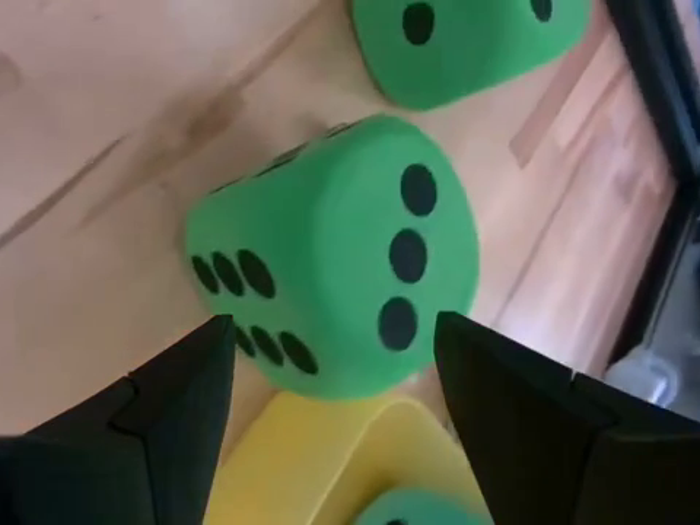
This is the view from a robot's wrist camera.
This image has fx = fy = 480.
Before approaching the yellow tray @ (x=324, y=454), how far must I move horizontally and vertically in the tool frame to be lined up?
left 0.3 centimeters, then down 6.5 centimeters
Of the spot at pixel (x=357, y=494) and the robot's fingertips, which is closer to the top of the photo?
the robot's fingertips
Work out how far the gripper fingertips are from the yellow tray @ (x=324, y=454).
roughly 7.5 centimeters
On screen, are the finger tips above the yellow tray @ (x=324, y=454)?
yes
